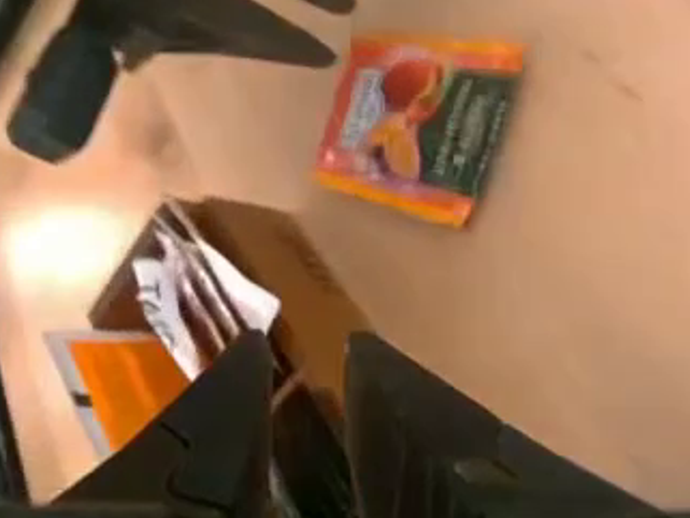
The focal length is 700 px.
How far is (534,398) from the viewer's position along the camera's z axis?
232 mm

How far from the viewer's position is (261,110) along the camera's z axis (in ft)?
1.053

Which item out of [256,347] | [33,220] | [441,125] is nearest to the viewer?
[256,347]

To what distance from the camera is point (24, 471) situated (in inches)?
16.81

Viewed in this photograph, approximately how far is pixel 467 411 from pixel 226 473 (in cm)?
2.9

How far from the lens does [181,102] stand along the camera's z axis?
358mm

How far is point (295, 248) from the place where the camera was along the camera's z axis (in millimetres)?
280

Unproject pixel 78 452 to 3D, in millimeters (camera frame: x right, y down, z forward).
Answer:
(-156, 114, 389)

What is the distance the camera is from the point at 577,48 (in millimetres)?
235

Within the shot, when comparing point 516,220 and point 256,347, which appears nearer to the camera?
point 256,347

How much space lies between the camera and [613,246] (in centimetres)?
22.2

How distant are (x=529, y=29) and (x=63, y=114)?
0.514ft

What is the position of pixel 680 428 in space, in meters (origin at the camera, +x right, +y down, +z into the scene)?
(0.091, 0.047, 0.207)

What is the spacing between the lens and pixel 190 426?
0.233ft

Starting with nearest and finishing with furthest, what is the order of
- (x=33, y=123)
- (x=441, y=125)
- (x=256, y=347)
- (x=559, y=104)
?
1. (x=256, y=347)
2. (x=33, y=123)
3. (x=559, y=104)
4. (x=441, y=125)

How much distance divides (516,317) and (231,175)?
0.155 m

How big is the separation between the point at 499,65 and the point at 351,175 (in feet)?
0.226

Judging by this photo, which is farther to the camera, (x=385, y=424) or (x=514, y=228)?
(x=514, y=228)

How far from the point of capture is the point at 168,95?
365 mm

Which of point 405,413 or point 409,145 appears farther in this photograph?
point 409,145

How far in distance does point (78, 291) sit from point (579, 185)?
0.969 feet

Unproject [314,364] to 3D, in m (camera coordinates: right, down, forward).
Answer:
(-0.010, 0.033, 0.221)

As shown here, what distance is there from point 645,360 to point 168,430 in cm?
17.7
